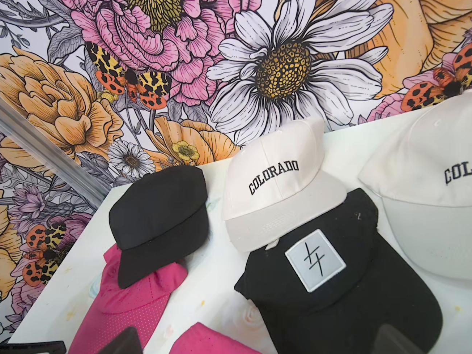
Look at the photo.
Pulling the black cap at (323, 324) toward the side edge of the photo it's closest to: left or right? right
After a vertical cut through the gripper's center, which piece, left or right, should I keep to get rid of the black cap at (323, 324)? left
